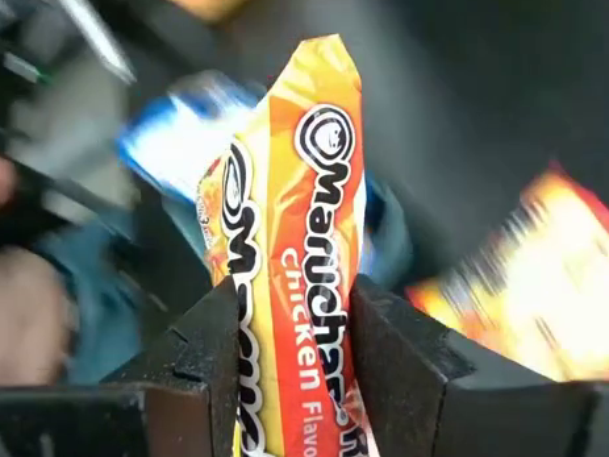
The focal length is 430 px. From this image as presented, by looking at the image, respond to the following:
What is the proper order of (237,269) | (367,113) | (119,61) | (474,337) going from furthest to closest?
1. (119,61)
2. (367,113)
3. (474,337)
4. (237,269)

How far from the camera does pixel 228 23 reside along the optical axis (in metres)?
0.567

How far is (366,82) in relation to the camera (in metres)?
0.433

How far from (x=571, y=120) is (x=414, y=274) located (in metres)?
0.162

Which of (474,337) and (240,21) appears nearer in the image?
(474,337)

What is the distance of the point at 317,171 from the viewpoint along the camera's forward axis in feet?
0.310

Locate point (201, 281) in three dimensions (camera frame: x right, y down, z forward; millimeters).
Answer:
(-115, 59, 472)

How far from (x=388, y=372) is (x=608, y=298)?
246mm

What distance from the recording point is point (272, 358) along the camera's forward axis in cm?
8.8

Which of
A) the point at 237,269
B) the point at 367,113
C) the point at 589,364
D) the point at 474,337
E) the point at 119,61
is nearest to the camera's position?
the point at 237,269

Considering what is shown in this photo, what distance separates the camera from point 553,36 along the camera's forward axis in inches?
14.02

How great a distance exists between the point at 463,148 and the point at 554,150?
0.210ft

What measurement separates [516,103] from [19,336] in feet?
2.078

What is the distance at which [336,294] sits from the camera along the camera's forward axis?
0.094 meters

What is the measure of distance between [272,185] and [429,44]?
0.376m

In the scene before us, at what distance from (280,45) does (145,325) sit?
371 mm

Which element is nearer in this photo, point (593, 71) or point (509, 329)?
point (509, 329)

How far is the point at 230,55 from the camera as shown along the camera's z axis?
0.547 meters

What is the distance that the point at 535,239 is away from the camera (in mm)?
295

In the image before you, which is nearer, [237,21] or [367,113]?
[367,113]

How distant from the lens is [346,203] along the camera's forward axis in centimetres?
9.8

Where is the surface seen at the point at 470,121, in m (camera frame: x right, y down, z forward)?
(0.138, -0.089, 0.371)

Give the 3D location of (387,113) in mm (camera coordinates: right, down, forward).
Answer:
(77, -108, 412)
